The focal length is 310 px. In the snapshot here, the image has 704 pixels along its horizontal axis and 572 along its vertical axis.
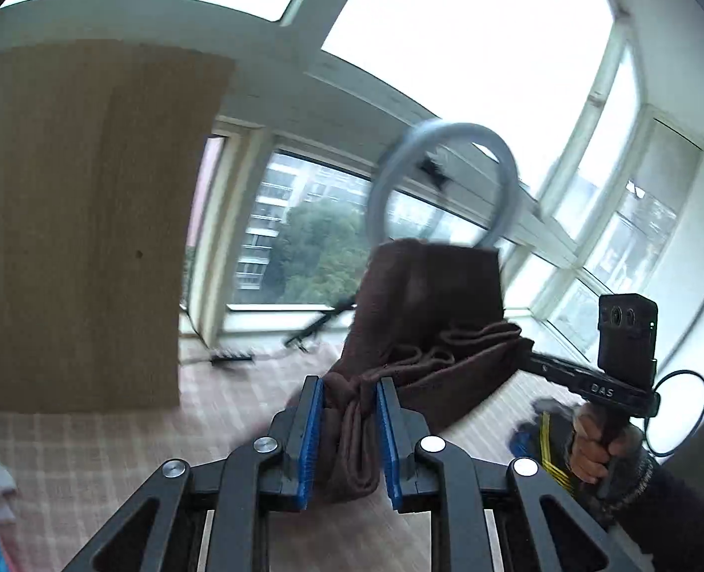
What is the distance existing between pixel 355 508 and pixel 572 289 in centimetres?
161.2

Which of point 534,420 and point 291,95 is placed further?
point 534,420

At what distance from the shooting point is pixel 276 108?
334 millimetres

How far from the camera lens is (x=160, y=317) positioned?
0.886ft

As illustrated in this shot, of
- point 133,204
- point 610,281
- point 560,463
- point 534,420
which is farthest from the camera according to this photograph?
point 610,281

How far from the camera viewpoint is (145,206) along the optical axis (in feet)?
0.731

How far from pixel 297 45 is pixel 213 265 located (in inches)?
12.51

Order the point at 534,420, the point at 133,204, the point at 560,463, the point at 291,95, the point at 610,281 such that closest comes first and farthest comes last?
the point at 133,204, the point at 291,95, the point at 560,463, the point at 534,420, the point at 610,281

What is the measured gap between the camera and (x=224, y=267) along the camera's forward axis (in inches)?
15.52

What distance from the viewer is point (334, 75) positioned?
1.128ft

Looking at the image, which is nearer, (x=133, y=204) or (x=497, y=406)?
(x=133, y=204)

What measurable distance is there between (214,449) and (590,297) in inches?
69.65

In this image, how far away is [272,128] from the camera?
0.347m

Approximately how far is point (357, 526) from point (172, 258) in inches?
14.35

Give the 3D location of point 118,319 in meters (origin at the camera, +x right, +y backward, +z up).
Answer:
(-0.238, -0.246, -0.030)

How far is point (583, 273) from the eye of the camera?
51.62 inches

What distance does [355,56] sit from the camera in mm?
367

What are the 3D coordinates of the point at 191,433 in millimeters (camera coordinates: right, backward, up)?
(-198, -309, -178)

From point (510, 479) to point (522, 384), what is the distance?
34.39 inches

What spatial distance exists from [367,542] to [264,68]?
58.3cm

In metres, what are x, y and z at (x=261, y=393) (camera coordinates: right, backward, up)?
(-0.132, -0.412, -0.154)

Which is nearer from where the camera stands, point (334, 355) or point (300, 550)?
point (300, 550)

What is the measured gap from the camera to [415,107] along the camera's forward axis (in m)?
0.426
